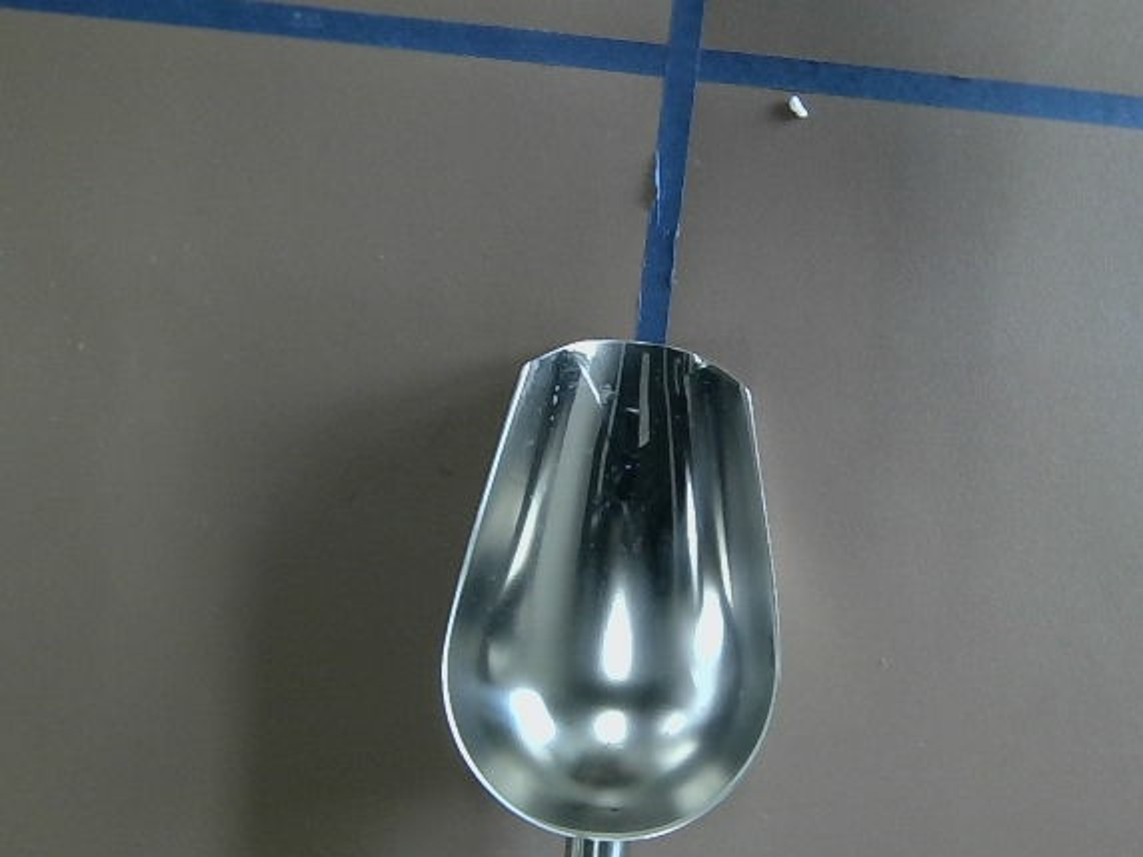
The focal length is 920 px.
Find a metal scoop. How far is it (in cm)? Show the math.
Position in the image: (610, 650)
Opposite edges: (444, 650), (774, 650)
Size in pixels = 774 - 444 = 330 px
Real size ≈ 10.0 cm
Depth = focal length · real size / size in pixels = 920 · 10.0 / 330 = 27.9 cm
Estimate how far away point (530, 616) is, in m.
0.275
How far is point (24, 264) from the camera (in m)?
0.299
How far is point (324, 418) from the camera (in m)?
0.301
